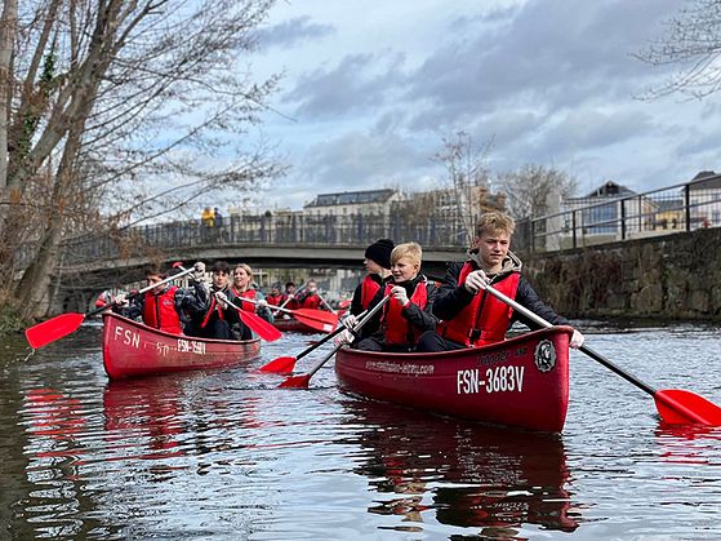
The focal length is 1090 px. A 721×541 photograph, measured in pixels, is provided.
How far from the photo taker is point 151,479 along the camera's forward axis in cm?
598

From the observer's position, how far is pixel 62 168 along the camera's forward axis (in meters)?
22.3

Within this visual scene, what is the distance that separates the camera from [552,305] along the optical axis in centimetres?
3075

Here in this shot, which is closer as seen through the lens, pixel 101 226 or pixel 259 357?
pixel 259 357

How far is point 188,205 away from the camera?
80.1ft

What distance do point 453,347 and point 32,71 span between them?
14.5 meters

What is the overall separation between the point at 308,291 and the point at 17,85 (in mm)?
11770

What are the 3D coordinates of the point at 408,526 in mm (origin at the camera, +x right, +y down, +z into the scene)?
(210, 1121, 4782)

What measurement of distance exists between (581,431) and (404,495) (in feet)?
7.82

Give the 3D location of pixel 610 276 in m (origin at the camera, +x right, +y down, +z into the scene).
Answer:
(6.25, 0.16, 27.13)

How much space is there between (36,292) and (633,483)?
22.7 m

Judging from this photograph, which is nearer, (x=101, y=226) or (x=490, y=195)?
(x=101, y=226)

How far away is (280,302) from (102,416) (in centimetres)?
2079

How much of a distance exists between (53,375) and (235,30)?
36.5ft

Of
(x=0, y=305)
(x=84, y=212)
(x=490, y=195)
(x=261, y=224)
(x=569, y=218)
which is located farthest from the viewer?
(x=490, y=195)

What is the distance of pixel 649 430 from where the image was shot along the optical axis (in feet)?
24.5

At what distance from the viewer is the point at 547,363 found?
22.2 ft

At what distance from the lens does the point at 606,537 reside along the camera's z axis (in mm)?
4507

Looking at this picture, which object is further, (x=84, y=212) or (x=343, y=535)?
(x=84, y=212)

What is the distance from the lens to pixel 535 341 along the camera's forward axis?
6.75m

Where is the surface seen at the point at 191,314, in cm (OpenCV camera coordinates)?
(-228, 59, 1473)

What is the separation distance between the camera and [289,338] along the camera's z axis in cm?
2391

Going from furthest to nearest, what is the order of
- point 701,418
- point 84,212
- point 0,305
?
1. point 0,305
2. point 84,212
3. point 701,418
